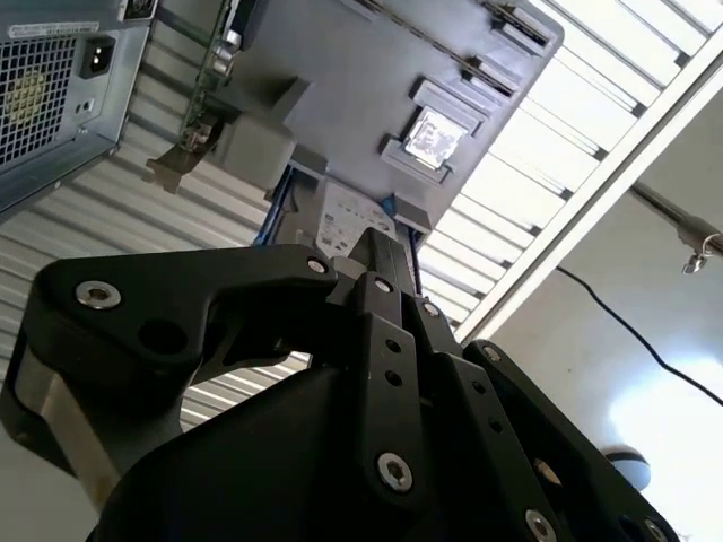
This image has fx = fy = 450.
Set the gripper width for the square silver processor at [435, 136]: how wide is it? Around 3.6 centimeters across.
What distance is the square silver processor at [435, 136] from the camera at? Around 32.9 centimeters.
